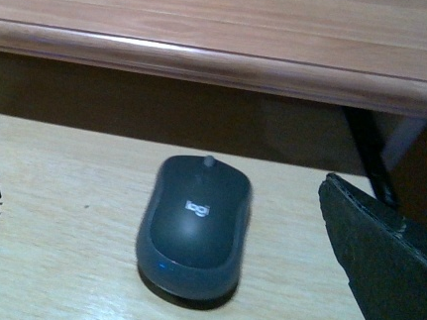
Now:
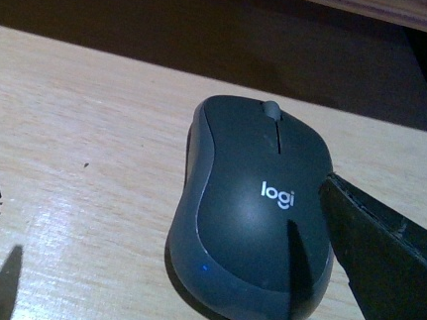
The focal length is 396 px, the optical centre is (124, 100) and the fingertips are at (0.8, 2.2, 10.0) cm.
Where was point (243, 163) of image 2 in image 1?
[179, 192]
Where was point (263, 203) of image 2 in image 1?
[188, 214]
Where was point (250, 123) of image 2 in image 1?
[188, 169]
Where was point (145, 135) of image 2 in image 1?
[128, 186]
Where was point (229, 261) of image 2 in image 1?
[167, 251]
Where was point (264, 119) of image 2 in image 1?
[199, 166]
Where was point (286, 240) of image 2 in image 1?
[202, 235]
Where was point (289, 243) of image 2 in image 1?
[204, 237]
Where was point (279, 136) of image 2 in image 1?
[206, 174]
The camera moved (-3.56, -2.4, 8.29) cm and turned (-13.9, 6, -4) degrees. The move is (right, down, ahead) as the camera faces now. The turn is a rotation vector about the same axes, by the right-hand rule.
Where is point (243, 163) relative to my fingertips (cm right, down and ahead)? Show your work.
Same point in image 1: (179, 192)
Lens distortion: small
With the camera's turn undone = (179, 192) rotated by (13.9, -6, 4) degrees = (133, 96)
Parallax in x = 133 − 243 = -110 px
Pixels from centre = 133 − 124 = 9 px
Depth = (focal length × move right − pixels from centre × move ahead) ÷ parallax = (396 × (-3.56) − 9 × 8.29) ÷ (-110) = (-1409.76 − 74.61) ÷ (-110) = -1484.37 ÷ (-110) = 13.5 cm
Right of the camera = (x − centre x) × depth ÷ focal length = (243 − 124) × 13.5 ÷ 396 = 4.1 cm
Down from the camera = (y − centre y) × depth ÷ focal length = (163 − 100) × 13.5 ÷ 396 = 2.1 cm
From the fingertips = (right, down, depth) − fingertips = (4.1, 2.1, 13.5) − (0.8, 2.2, 10.0) = (3.3, -0.1, 3.5) cm
Between the fingers? no
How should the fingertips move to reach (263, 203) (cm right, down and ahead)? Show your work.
Same point in image 1: (188, 214)
Lens distortion: small
With the camera's turn undone = (188, 214) rotated by (13.9, -6, 4) degrees = (140, 117)
Parallax in x = 140 − 263 = -123 px
Pixels from centre = 140 − 124 = 16 px
Depth = (focal length × move right − pixels from centre × move ahead) ÷ parallax = (396 × (-3.56) − 16 × 8.29) ÷ (-123) = (-1409.76 − 132.64) ÷ (-123) = -1542.4 ÷ (-123) = 12.5 cm
Right of the camera = (x − centre x) × depth ÷ focal length = (263 − 124) × 12.5 ÷ 396 = 4.4 cm
Down from the camera = (y − centre y) × depth ÷ focal length = (203 − 100) × 12.5 ÷ 396 = 3.3 cm
From the fingertips = (right, down, depth) − fingertips = (4.4, 3.3, 12.5) − (0.8, 2.2, 10.0) = (3.6, 1.1, 2.5) cm
Between the fingers? no
